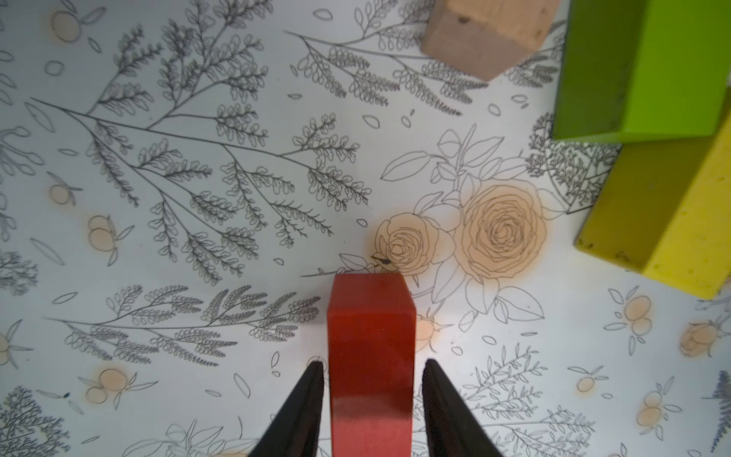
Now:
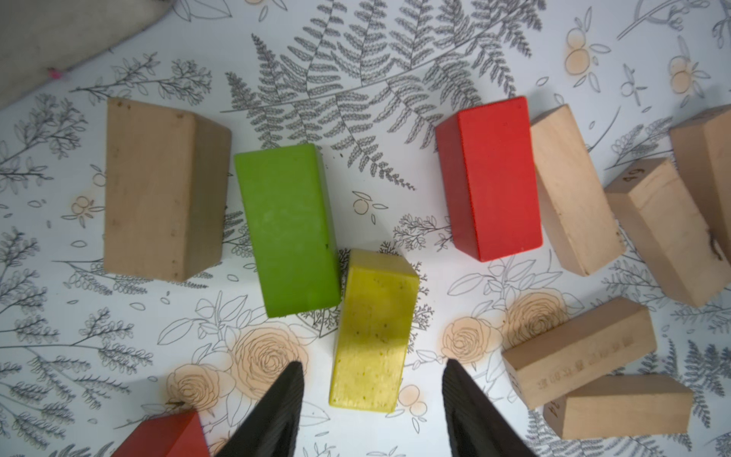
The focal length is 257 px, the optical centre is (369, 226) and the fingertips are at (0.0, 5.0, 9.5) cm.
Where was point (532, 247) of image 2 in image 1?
out of view
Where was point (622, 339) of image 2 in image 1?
out of view
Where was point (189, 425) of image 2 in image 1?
[398, 290]
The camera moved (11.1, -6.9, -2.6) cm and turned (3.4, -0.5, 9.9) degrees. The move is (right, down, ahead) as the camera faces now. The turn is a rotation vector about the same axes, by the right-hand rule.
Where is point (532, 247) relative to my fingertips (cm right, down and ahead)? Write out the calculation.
Same point in image 1: out of view, so can't triangulate
Depth ≈ 10.8 cm
Right of the camera = (x - centre x) × depth / focal length = (532 - 369) × 10.8 / 257 = 6.8 cm
Down from the camera = (y - centre y) × depth / focal length = (247 - 226) × 10.8 / 257 = 0.9 cm
Offset = (right, down, depth) - fingertips = (6.8, 0.9, 10.8) - (0.0, 5.0, 9.5) = (6.8, -4.1, 1.3) cm
If I closed now, would that point be between the fingertips? no
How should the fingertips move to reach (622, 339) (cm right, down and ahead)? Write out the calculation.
Same point in image 1: out of view, so can't triangulate
Depth ≈ 13.3 cm
Right of the camera ≈ 13.2 cm
Down from the camera ≈ 5.5 cm
Offset = (right, down, depth) - fingertips = (13.2, 5.5, 13.3) - (0.0, 5.0, 9.5) = (13.2, 0.5, 3.8) cm
If I closed now, would that point be between the fingertips? no
